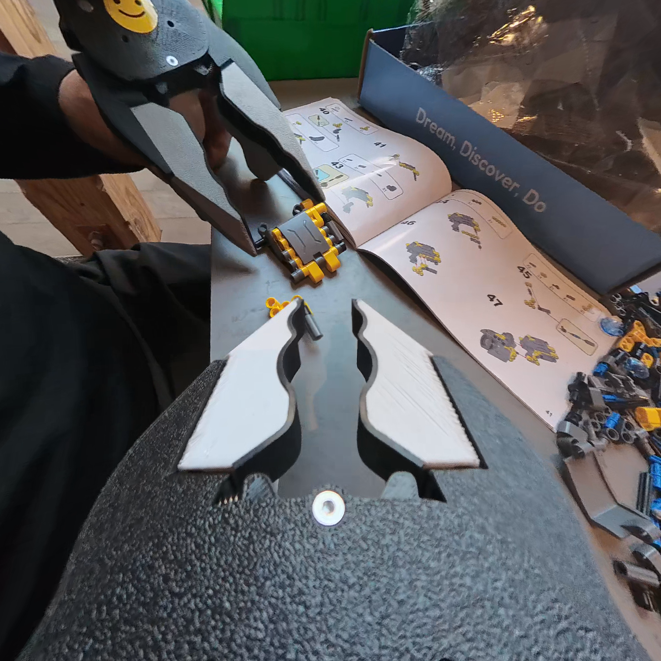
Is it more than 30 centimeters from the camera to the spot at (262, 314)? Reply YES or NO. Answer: NO
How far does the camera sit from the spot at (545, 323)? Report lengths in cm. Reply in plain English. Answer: Seen from the camera, the spot at (545, 323) lies at a depth of 21 centimeters.
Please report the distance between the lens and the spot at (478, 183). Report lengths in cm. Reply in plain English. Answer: The camera sees the spot at (478, 183) at a depth of 26 centimeters.
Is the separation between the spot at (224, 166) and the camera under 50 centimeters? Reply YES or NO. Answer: YES
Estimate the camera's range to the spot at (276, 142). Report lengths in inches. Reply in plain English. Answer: From the lens, the spot at (276, 142) is about 8 inches away.
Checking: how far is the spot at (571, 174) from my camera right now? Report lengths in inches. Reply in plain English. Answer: The distance between the lens and the spot at (571, 174) is 8 inches.
